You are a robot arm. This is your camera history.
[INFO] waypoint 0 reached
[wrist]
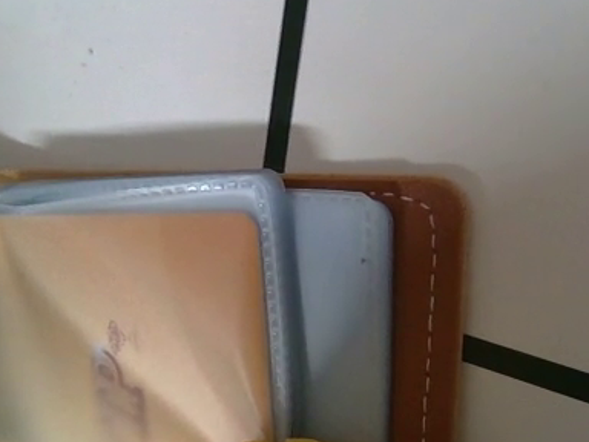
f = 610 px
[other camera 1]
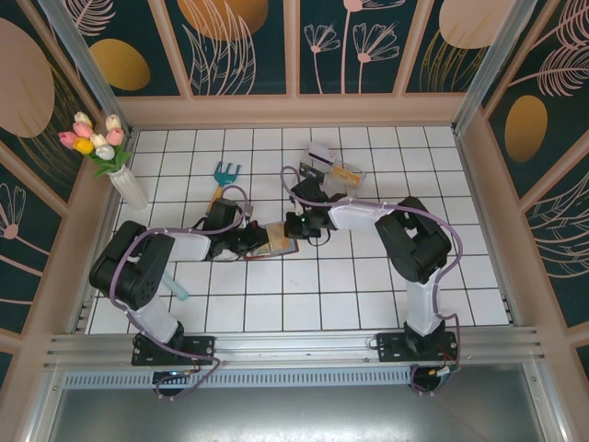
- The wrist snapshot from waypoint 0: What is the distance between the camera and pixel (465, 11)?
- 79 millimeters.
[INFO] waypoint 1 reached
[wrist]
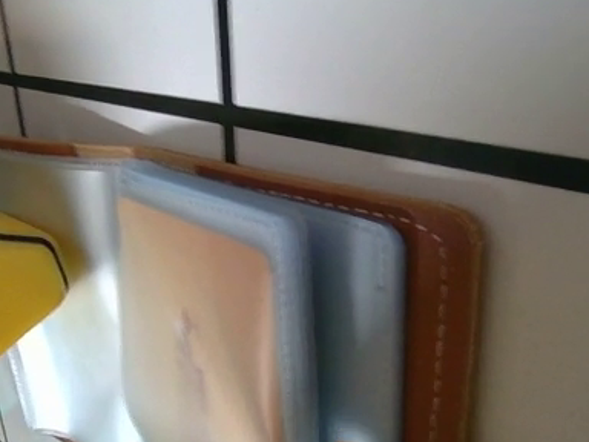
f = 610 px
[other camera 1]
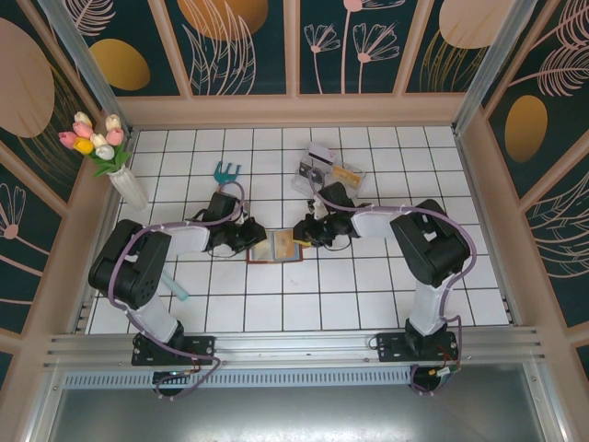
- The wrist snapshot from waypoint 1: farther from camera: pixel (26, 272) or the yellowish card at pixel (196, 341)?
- Pixel (26, 272).
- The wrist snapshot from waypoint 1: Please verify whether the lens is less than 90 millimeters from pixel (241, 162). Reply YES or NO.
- NO.
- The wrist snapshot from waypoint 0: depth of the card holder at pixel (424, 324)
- 85 millimeters.
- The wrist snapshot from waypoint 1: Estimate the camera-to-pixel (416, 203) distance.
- 86 millimeters.
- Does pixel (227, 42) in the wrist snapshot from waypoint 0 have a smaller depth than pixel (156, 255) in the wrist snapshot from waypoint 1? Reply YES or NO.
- YES.
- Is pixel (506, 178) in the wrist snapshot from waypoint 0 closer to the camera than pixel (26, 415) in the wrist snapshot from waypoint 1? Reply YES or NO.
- YES.
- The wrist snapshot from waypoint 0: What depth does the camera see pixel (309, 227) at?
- 85 millimeters.
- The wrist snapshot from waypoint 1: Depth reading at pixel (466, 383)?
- 87 millimeters.
